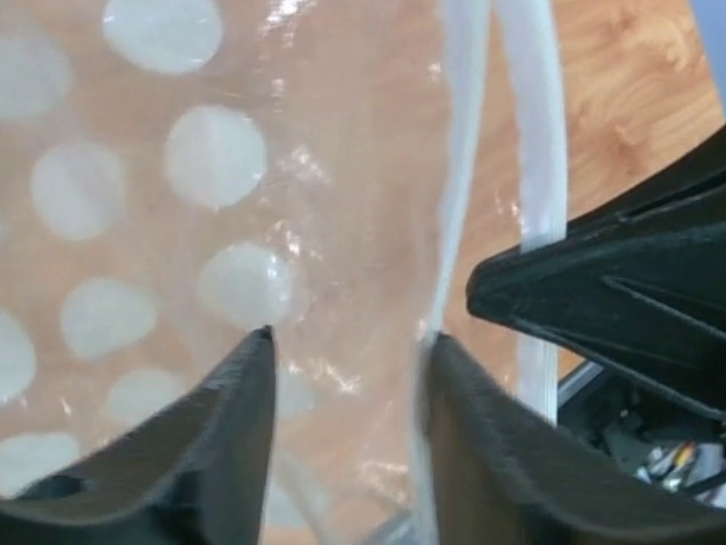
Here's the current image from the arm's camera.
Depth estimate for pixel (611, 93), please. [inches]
About 21.5 inches.
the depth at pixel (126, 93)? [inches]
About 13.0 inches.
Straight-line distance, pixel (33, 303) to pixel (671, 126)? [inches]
About 19.5 inches.
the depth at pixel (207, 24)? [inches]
About 13.9 inches.
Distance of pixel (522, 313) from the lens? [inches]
About 8.1 inches.
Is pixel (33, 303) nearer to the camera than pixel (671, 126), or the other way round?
Pixel (33, 303).
